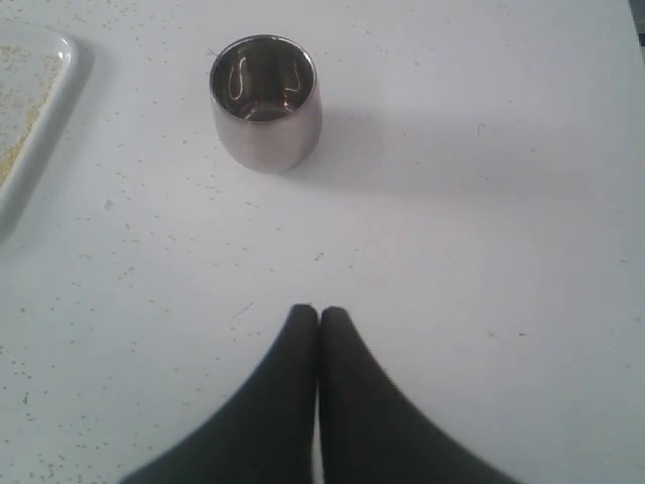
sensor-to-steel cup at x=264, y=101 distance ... 36.7 cm.
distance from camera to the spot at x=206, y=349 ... 32.0 cm.
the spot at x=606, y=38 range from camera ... 41.7 cm.
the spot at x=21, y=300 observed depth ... 33.5 cm.
